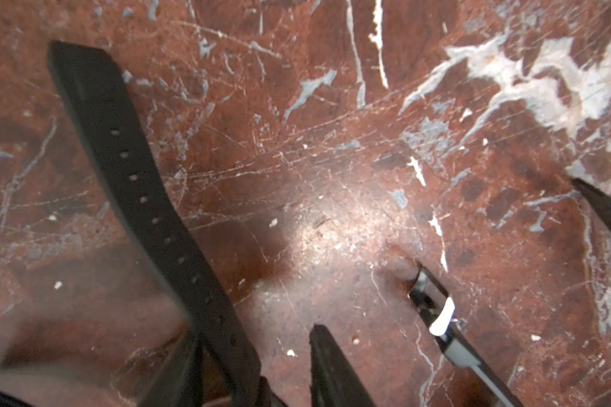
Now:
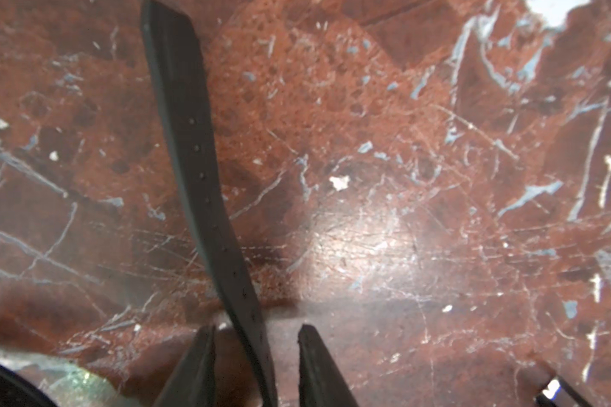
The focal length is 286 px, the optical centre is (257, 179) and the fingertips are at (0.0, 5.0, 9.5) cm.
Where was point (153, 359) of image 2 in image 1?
[3, 331]
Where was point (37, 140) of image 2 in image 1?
out of view
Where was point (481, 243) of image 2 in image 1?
[280, 149]
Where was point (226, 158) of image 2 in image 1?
out of view
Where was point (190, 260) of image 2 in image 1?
[1, 225]
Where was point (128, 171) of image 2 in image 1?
out of view
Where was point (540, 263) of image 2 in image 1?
[348, 157]
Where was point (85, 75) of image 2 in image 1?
out of view
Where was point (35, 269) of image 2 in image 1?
out of view
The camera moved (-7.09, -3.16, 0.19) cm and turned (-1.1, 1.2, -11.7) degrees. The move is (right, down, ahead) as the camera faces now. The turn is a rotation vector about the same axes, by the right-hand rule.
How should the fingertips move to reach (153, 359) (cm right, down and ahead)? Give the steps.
In image 1: (3, 331)
Lens distortion: small
With the camera's turn undone = (3, 331) rotated by (1.1, -1.2, 11.7) degrees = (-31, 271)
Shift in x = -31 - 153 = -184 px
Pixels from centre = -31 - 257 = -288 px
Depth = (focal length × move right - pixels from centre × move ahead) / shift = (286 × (-7.09) - (-288) × 0.19) / (-184) = (-2027.74 - (-54.72)) / (-184) = -1973.02 / (-184) = 10.7 cm
Right of the camera ≈ -3.9 cm
Down from the camera ≈ 6.3 cm
From the fingertips = (right, down, depth) - fingertips = (-3.9, 6.3, 10.7) - (0.0, 5.0, 9.5) = (-3.9, 1.3, 1.2) cm
Between the fingers? maybe
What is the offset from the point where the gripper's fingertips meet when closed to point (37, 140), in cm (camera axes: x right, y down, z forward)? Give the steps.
In image 1: out of view, so can't triangulate
Depth by eye ≈ 8.4 cm
Right of the camera = (x - centre x) × depth / focal length = (37 - 257) × 8.4 / 286 = -6.5 cm
Down from the camera = (y - centre y) × depth / focal length = (140 - 179) × 8.4 / 286 = -1.1 cm
From the fingertips = (right, down, depth) - fingertips = (-6.5, -1.1, 8.4) - (0.0, 5.0, 9.5) = (-6.5, -6.1, -1.1) cm
Between the fingers? no
